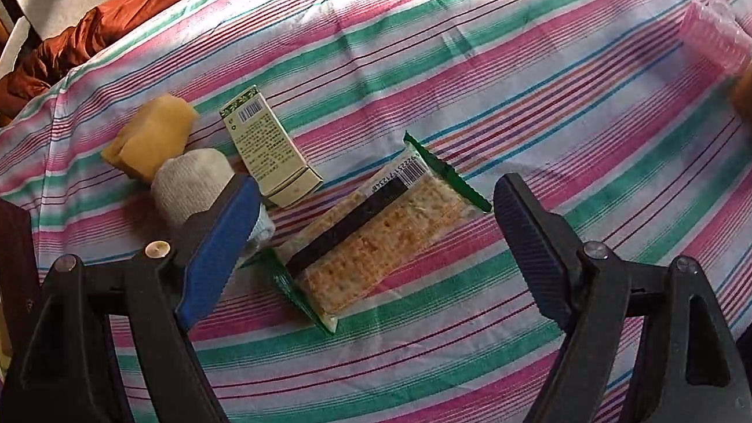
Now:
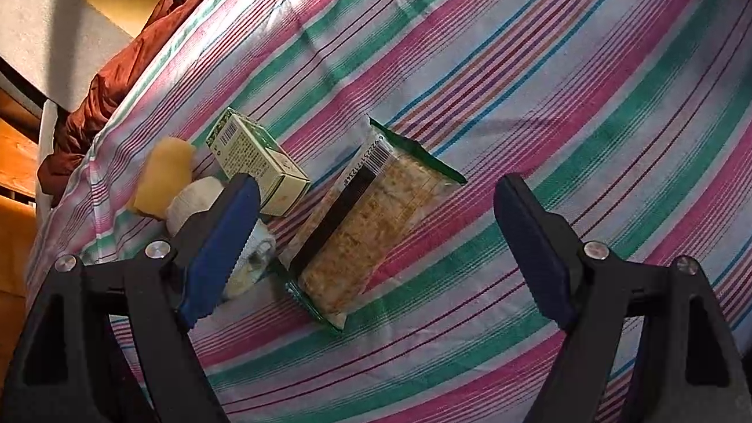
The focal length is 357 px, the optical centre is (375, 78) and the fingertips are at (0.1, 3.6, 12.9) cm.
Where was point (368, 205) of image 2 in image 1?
[394, 214]
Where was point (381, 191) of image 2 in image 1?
[409, 204]
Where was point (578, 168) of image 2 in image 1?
[579, 219]
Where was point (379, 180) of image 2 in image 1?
[410, 193]
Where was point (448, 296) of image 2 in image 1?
[445, 315]
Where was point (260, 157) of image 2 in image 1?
[285, 143]
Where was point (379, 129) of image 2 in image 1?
[415, 146]
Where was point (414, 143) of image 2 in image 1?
[446, 166]
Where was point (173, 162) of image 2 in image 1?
[171, 122]
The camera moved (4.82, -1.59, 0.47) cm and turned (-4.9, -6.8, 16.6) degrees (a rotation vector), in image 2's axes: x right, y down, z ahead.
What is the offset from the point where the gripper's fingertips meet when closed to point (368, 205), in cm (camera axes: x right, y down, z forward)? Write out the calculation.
In image 1: (394, 214)
Lens distortion: small
Without the rotation = (394, 214) rotated by (4.9, 6.8, -16.6) degrees = (469, 166)
Disparity in x = 469 - 368 = 101 px
Pixels from centre = 469 - 375 = 94 px
Depth = (focal length * move right - pixels from centre * move ahead) / disparity = (357 * 4.82 - 94 * 0.47) / 101 = (1720.74 - 44.18) / 101 = 1676.56 / 101 = 16.6 cm
Right of the camera: about -0.4 cm
Down from the camera: about 6.2 cm
From the fingertips = (right, down, depth) - fingertips = (-0.4, 6.2, 16.6) - (0.1, 3.6, 12.9) = (-0.5, 2.6, 3.7) cm
If I closed now, would that point be between the fingertips? no
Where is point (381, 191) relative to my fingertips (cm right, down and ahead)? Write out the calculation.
In image 1: (409, 204)
Lens distortion: small
Without the rotation = (409, 204) rotated by (4.9, 6.8, -16.6) degrees = (481, 153)
Disparity in x = 481 - 381 = 100 px
Pixels from centre = 481 - 375 = 106 px
Depth = (focal length * move right - pixels from centre * move ahead) / disparity = (357 * 4.82 - 106 * 0.47) / 100 = (1720.74 - 49.82) / 100 = 1670.92 / 100 = 16.7 cm
Right of the camera: about 0.3 cm
Down from the camera: about 5.5 cm
From the fingertips = (right, down, depth) - fingertips = (0.3, 5.5, 16.7) - (0.1, 3.6, 12.9) = (0.2, 1.9, 3.8) cm
If I closed now, would that point be between the fingertips? no
